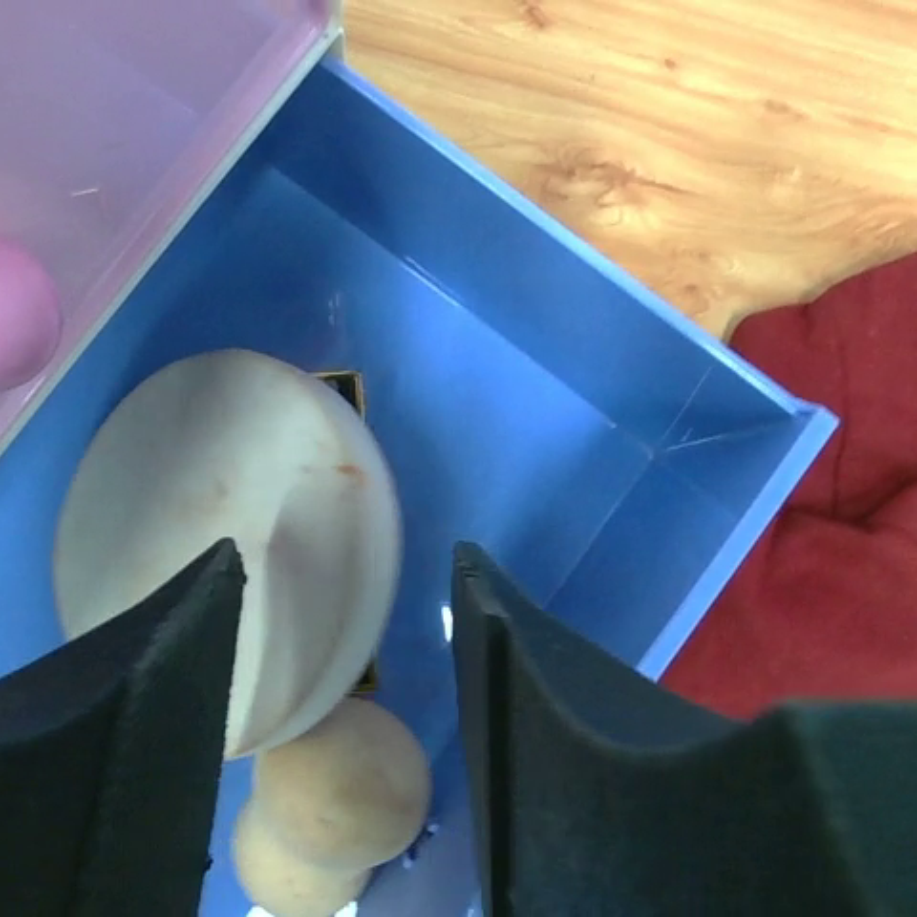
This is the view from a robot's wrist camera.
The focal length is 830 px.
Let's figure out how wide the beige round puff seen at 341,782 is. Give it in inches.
1.3

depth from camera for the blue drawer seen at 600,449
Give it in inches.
8.5

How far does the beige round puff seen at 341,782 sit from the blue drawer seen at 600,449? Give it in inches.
4.2

